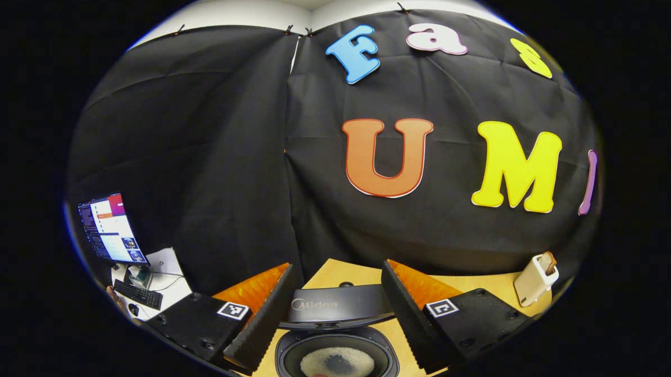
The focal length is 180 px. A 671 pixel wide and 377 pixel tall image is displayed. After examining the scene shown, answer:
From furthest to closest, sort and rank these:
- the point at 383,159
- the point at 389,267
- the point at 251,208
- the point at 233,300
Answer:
the point at 251,208 → the point at 383,159 → the point at 389,267 → the point at 233,300

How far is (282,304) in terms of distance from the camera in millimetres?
94

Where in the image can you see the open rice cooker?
[337,359]

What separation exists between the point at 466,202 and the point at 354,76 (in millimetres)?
619

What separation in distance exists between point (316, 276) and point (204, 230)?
507mm

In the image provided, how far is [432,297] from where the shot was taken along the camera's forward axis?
7.4 centimetres

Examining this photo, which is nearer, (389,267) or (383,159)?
(389,267)

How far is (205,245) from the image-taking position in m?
0.588

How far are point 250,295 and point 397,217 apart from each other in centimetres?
52.9

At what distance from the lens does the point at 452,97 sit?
374 millimetres

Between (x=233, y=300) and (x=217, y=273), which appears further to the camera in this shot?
(x=217, y=273)

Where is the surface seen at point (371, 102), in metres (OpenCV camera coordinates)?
(0.124, -0.336, 0.543)

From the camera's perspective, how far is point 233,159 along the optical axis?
2.010 feet

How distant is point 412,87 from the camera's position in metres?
0.444

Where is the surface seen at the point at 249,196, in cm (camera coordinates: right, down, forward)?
(-35.6, 4.0, 67.8)

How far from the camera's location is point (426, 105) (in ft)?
1.437

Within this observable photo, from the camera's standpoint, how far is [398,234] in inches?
21.56

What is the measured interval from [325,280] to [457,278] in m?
0.497
